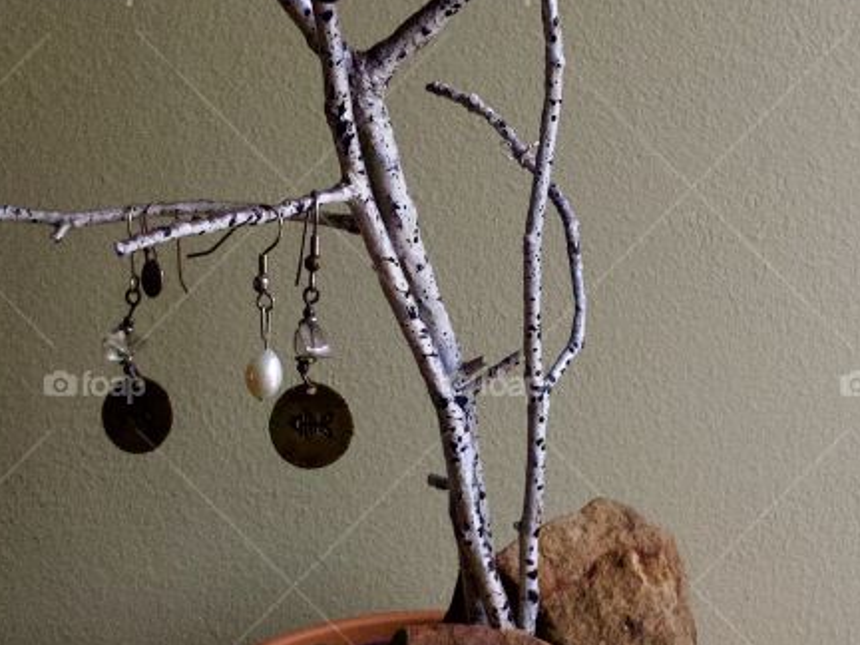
Operator: From the image, estimate how long the hanging earring seen at (307, 399) really is. Tell me briefly.
Robot: Approximately 2.5 inches.
Operator: If you measured the pearl drop earring seen at (263, 357) with a tape, what would you get along its longest side? Tell me briefly.
Robot: Maybe 1.6 inches.
Operator: depth from camera for the hanging earring seen at (307, 399)
Tell me briefly.
Robot: That's 22.0 inches.
Operator: Estimate the true distance between the hanging earring seen at (307, 399) and the rock seen at (624, 630). Tell me briefly.
Robot: About 3.7 inches.
